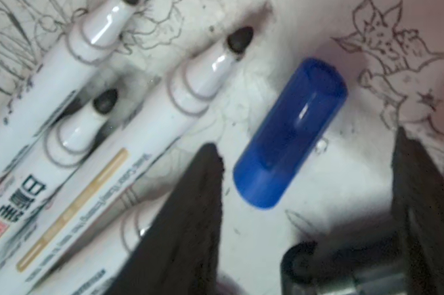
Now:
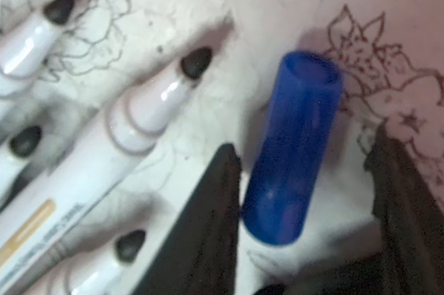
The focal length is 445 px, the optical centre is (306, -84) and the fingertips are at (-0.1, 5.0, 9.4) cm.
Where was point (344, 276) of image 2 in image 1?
[367, 236]
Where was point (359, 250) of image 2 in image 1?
[384, 214]
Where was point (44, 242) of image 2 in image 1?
[119, 184]
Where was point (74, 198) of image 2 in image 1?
[143, 149]
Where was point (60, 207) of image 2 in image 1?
[131, 155]
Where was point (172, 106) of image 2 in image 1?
[221, 76]
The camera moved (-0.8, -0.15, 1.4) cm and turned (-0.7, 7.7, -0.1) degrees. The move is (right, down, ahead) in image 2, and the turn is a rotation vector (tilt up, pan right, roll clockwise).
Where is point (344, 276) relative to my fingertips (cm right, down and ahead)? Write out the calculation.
In image 1: (367, 236)
Lens distortion: small
With the camera's turn undone = (367, 236) rotated by (0.7, -7.7, 0.1) degrees = (306, 225)
Shift in y = 225 − 276 = -51 px
Pixels from centre = 225 − (-84) = 309 px
Depth = (focal length × move down − pixels from centre × move ahead) ÷ shift = (445 × (-0.15) − 309 × 1.4) ÷ (-51) = (-66.75 − 432.6) ÷ (-51) = -499.35 ÷ (-51) = 9.8 cm
Right of the camera ≈ 0.8 cm
Down from the camera ≈ 7.5 cm
From the fingertips = (right, down, depth) − fingertips = (0.8, 7.5, 9.8) − (-0.1, 5.0, 9.4) = (0.9, 2.5, 0.4) cm
Would the fingertips close on that exact spot? no
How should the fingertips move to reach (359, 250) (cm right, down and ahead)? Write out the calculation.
In image 1: (384, 214)
Lens distortion: small
With the camera's turn undone = (384, 214) rotated by (0.7, -7.7, 0.1) degrees = (323, 202)
Shift in y = 202 − 250 = -48 px
Pixels from centre = 202 − (-84) = 286 px
Depth = (focal length × move down − pixels from centre × move ahead) ÷ shift = (445 × (-0.15) − 286 × 1.4) ÷ (-48) = (-66.75 − 400.4) ÷ (-48) = -467.15 ÷ (-48) = 9.7 cm
Right of the camera ≈ 1.2 cm
Down from the camera ≈ 6.9 cm
From the fingertips = (right, down, depth) − fingertips = (1.2, 6.9, 9.7) − (-0.1, 5.0, 9.4) = (1.3, 1.9, 0.3) cm
Would the fingertips close on that exact spot? maybe
